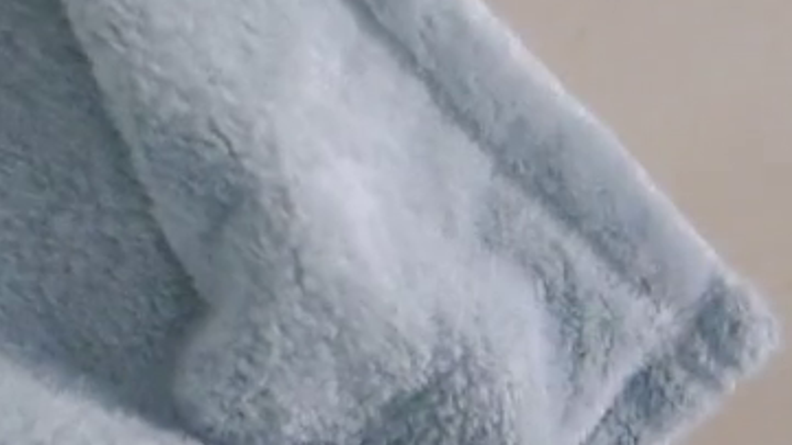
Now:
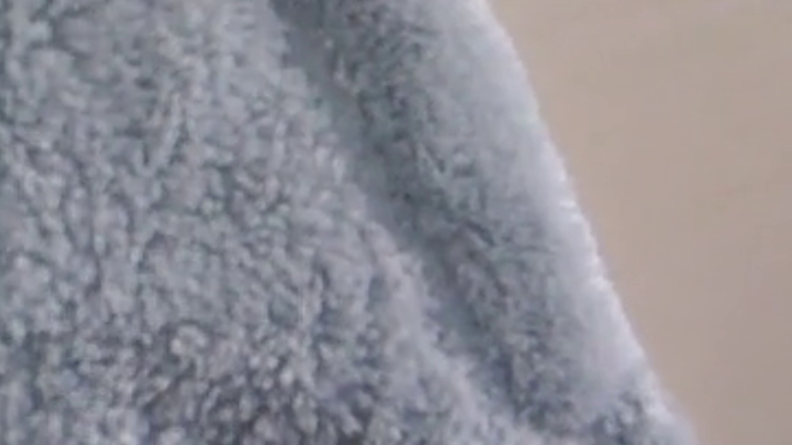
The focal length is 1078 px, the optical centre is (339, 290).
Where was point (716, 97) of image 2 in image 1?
out of view
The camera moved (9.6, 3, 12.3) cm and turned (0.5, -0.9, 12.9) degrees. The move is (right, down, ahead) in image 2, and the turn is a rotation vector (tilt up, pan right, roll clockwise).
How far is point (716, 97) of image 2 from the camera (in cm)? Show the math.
Same point in image 1: out of view, so can't triangulate
Depth ≈ 13.1 cm
